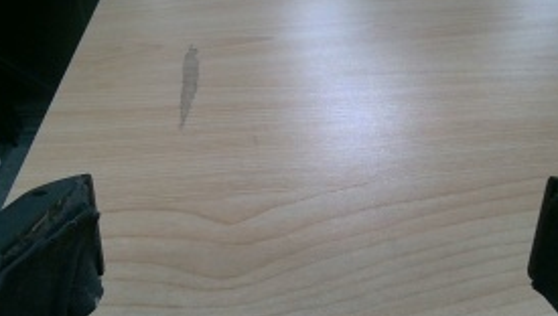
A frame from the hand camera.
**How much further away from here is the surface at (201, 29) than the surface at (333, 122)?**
0.088 m

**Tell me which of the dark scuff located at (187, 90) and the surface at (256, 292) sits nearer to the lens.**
The surface at (256, 292)

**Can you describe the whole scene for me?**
The view looks down on a light wood-grain surface with a soft, pale glare toward the upper right. A narrow greyish mark sits in the upper left part of the surface, and there are no loose objects resting on it. Dark gripper fingers come in at the lower left and right edges, and the area beyond the surface at the left is very dark.

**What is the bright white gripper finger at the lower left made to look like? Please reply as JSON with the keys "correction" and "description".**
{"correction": "The finger at the lower left is not bright white; it is dark, nearly black.", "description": "It looks worn, with a rough, uneven covering."}

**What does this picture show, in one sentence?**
It shows a mostly bare, light wood-grain surface seen from above between two dark gripper fingers.

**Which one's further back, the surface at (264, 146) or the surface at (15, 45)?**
The surface at (15, 45)

